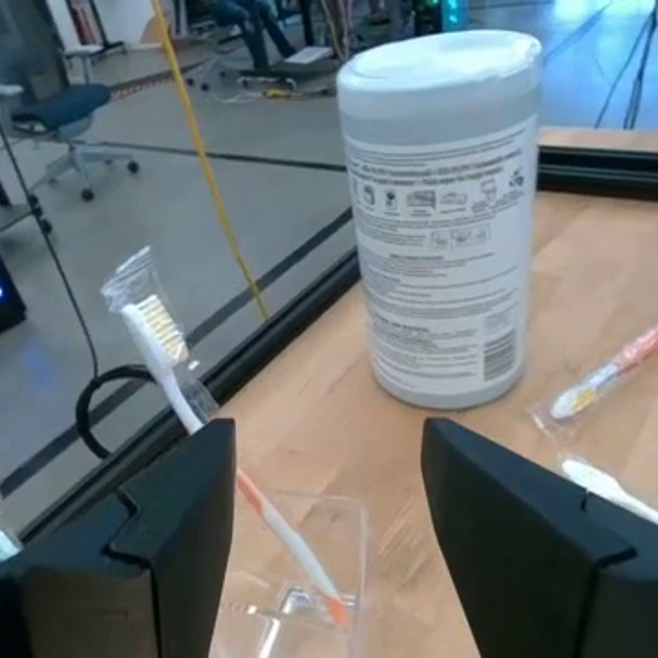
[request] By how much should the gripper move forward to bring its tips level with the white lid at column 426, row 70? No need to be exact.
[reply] About 23 cm.
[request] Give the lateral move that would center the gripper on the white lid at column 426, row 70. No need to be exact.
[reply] 7 cm right, roughly.
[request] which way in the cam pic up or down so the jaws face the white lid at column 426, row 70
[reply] Nudge it up.
